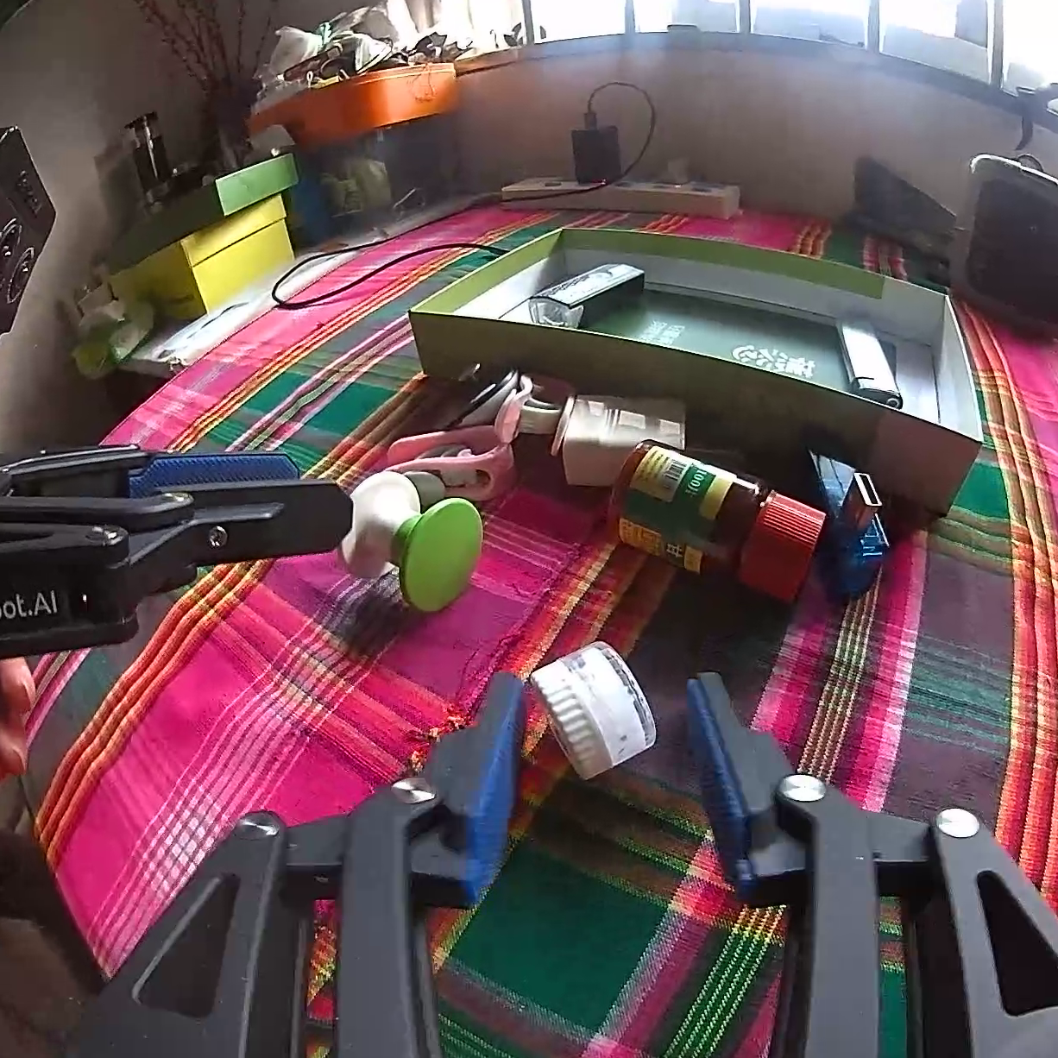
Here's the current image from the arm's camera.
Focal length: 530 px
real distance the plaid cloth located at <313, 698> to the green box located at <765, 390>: 17 cm
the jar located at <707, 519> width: 3 cm
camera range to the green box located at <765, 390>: 17 cm
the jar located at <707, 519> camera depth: 13 cm
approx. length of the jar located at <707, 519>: 6 cm
